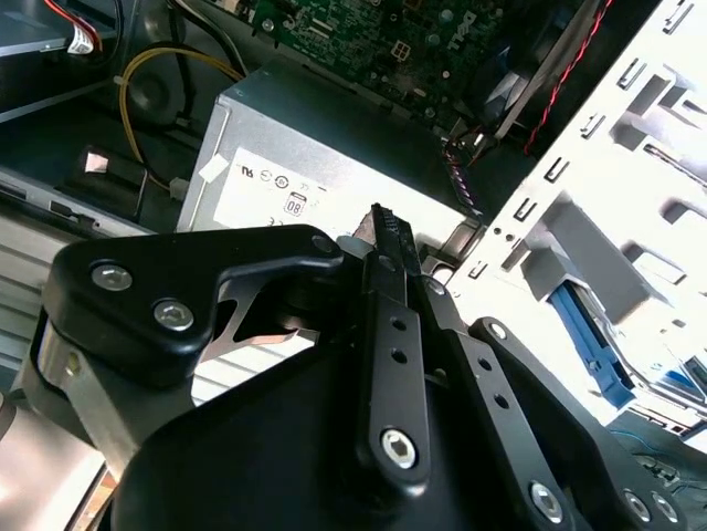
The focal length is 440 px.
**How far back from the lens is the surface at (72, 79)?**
27.7cm

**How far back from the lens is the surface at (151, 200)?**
26.2cm

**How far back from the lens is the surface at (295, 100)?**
24.2cm

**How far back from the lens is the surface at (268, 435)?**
6.4cm

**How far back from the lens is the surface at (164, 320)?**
7.1cm

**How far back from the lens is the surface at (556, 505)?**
6.3cm

